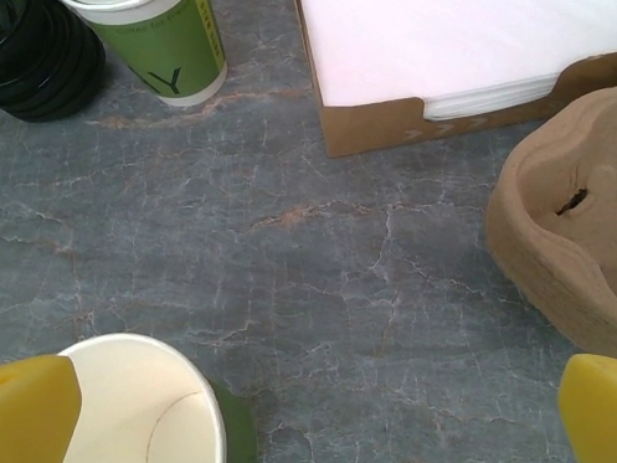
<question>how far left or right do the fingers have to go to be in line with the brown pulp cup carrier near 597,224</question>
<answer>Just about 14.0 centimeters to the right.</answer>
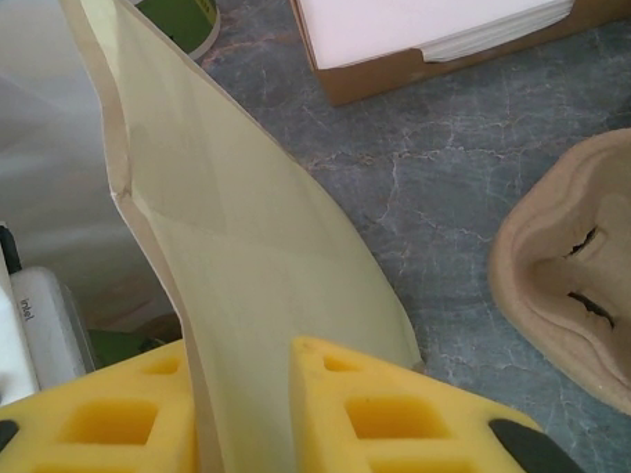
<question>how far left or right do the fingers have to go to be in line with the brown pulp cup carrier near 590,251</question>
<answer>Just about 16.3 centimeters to the right.</answer>
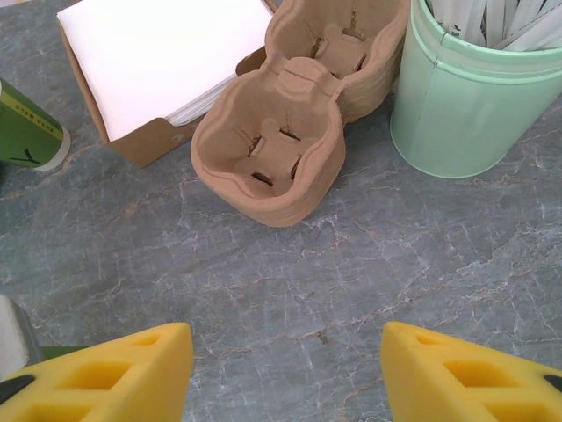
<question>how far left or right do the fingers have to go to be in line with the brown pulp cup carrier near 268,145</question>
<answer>Just about 1.5 centimeters to the left.</answer>
